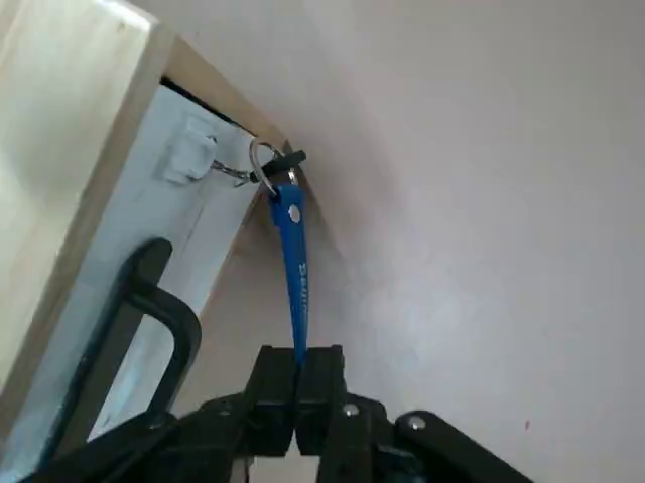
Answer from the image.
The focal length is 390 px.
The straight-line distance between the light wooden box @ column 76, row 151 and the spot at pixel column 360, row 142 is 22.1 centimetres.
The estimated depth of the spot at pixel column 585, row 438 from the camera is 31.4 centimetres.
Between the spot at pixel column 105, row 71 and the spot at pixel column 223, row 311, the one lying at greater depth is the spot at pixel column 223, row 311.
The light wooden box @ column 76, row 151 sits 9.9 centimetres from the camera.
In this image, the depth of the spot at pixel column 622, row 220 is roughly 28.9 centimetres.
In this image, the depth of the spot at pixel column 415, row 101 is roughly 28.8 centimetres.
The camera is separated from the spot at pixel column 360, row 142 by 29.4 centimetres.
